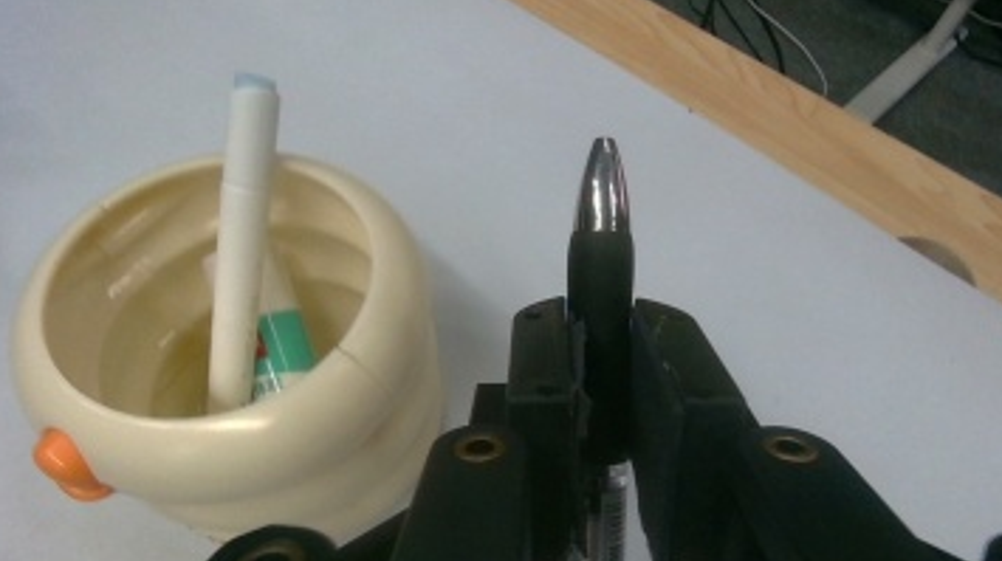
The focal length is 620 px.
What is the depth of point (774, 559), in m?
0.058
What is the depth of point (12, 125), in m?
0.304
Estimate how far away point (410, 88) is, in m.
0.337
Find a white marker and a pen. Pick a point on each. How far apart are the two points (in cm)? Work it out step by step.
White marker: at (249, 156), depth ≈ 16.0 cm
Pen: at (599, 243), depth ≈ 9.5 cm
Difference in the image plane ≈ 9.1 cm
Depth difference = 16.0 - 9.5 = 6.5 cm
Straight-line distance = √(difference in the image plane² + depth difference²) = √(9.1² + 6.5²) = 11.2 cm
